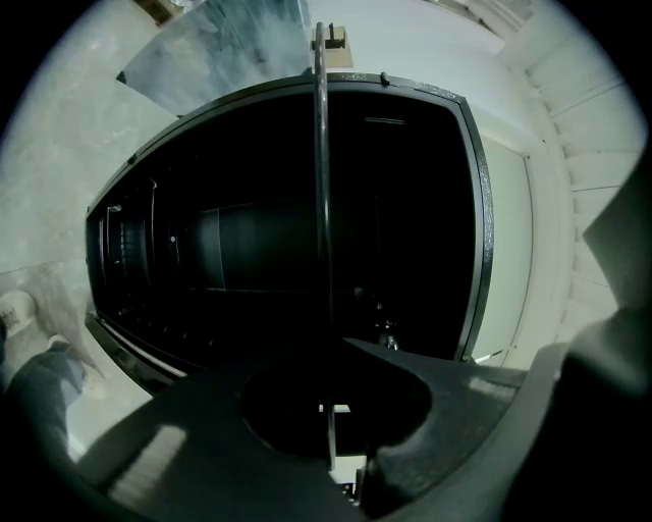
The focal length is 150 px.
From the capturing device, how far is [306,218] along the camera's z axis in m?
0.409

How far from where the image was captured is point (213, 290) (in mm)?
465
